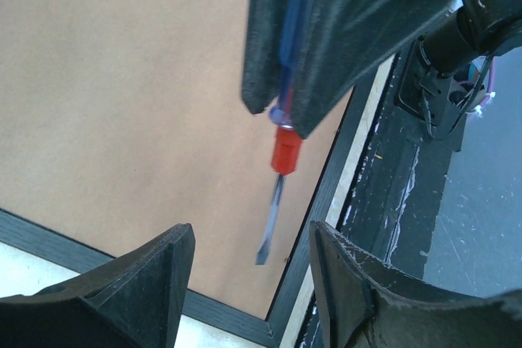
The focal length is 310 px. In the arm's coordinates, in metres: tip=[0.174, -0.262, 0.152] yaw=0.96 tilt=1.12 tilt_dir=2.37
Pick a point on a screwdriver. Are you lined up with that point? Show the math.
Screwdriver: at (288, 141)
Where the gripper would land if lowered straight down: (213, 243)
Gap right in the image ≈ 0.004 m
Gap up in the image ≈ 0.031 m
Image right, in the arm's axes = (cos(yaw), sin(yaw)) = (cos(0.96), sin(0.96)) = (0.574, 0.819)
Image up, in the arm's axes = (-sin(yaw), cos(yaw)) = (-0.819, 0.574)
Move = gap right × image right + gap up × image up = 0.004 × (0.574, 0.819) + 0.031 × (-0.819, 0.574) = (-0.023, 0.021) m
Goal = tip + move = (0.174, -0.262) + (-0.023, 0.021) = (0.151, -0.241) m
Length of the move = √((-0.023)² + 0.021²) = 0.031 m
Lined up (within 0.02 m)? 0.031 ≥ 0.02, so no
